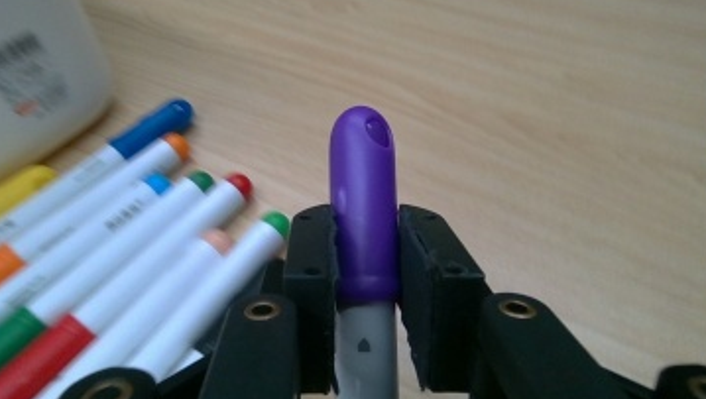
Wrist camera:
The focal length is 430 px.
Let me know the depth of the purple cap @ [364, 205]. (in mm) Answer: 96 mm
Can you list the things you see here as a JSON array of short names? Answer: ["marker with a purple cap", "black gripper jaws", "group of white-bodied markers with coloured ends", "whitish container with a label", "yellow rounded object", "wooden table"]
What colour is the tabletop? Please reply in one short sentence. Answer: The tabletop is a light wood colour.
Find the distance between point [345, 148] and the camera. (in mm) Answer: 104 mm
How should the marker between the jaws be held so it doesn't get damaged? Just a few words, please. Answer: Firmly, but without crushing it.
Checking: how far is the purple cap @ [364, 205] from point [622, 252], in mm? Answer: 152 mm
